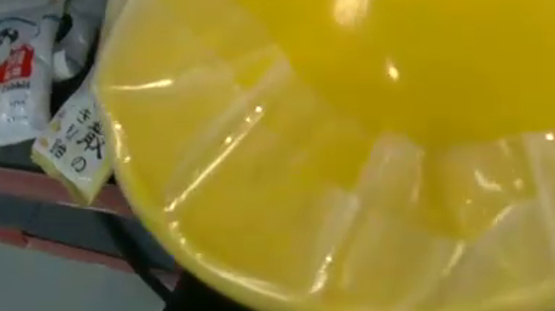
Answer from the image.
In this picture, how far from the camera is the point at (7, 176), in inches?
Estimated at 23.1 inches.
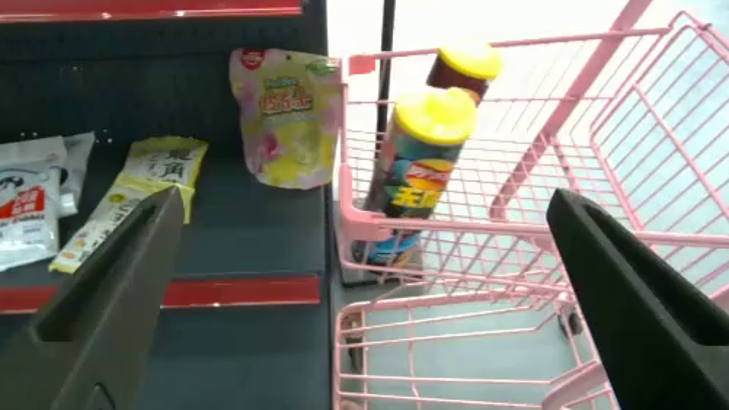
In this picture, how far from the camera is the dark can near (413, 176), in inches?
Estimated at 16.7 inches.
